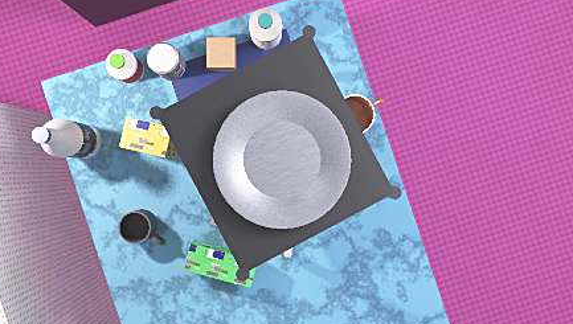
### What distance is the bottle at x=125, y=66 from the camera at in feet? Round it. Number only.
5

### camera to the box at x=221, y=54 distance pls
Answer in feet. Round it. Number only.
5

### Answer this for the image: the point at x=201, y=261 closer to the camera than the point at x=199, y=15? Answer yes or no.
Yes

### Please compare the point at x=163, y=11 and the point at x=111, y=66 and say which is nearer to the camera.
point at x=111, y=66

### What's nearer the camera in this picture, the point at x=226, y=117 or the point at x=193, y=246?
point at x=226, y=117

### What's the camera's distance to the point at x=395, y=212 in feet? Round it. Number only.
5

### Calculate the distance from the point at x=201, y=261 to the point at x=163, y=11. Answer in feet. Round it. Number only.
4

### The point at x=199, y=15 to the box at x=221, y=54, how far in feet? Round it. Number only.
3

